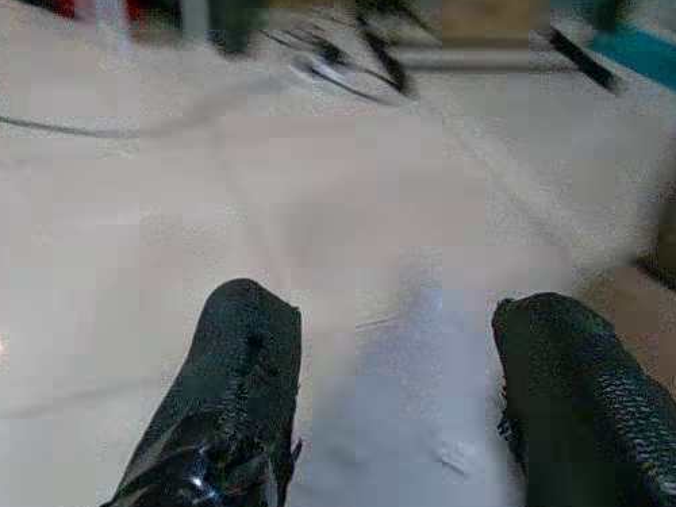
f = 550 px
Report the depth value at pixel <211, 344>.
7.3 centimeters

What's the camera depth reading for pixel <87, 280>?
86.5 centimeters

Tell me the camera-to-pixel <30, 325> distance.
81.3 centimeters

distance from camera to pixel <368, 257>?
93.7 centimeters

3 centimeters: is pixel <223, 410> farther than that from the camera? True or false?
True

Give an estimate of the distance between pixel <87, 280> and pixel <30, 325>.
10.0 centimeters

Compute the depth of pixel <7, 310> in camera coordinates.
82.8 centimeters

